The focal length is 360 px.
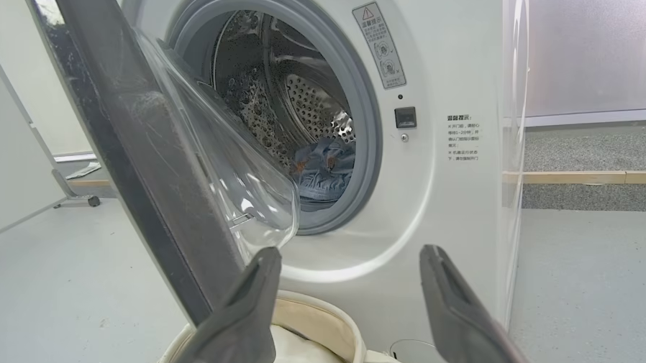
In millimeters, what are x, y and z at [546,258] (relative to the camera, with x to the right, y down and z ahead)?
(469, 161, 696)

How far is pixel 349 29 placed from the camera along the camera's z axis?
338 mm

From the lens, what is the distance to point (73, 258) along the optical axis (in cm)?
126.6

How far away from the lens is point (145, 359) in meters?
0.753

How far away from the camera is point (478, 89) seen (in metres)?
0.295

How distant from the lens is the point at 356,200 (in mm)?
426

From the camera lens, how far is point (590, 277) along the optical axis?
63.1cm

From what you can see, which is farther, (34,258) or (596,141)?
(34,258)

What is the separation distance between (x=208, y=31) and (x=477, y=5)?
1.011 ft

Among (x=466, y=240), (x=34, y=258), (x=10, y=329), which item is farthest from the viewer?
(x=34, y=258)

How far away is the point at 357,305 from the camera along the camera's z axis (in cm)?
49.3

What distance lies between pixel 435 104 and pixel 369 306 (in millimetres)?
298

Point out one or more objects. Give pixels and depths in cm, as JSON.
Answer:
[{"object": "steel drum", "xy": [293, 106], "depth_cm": 76.3}]

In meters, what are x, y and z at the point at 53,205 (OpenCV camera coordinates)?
(-1.282, 0.115, 1.744)

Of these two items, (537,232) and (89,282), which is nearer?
(537,232)

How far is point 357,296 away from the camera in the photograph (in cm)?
48.4

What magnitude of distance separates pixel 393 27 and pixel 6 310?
1381 millimetres

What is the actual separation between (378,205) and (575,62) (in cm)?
87.4
